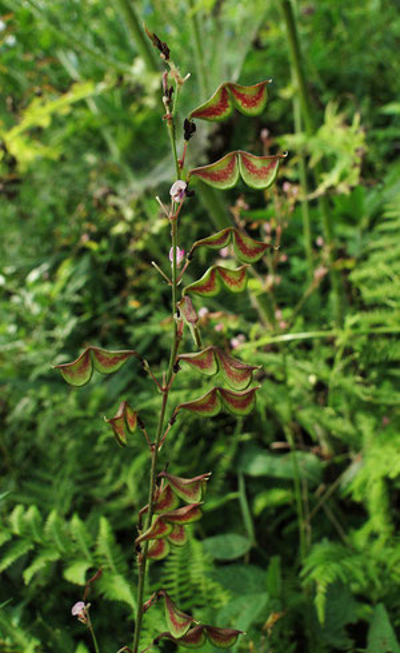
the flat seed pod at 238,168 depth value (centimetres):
12.4
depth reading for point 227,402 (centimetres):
12.6
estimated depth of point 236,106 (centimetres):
12.3
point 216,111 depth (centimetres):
12.3
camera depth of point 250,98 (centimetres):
12.3
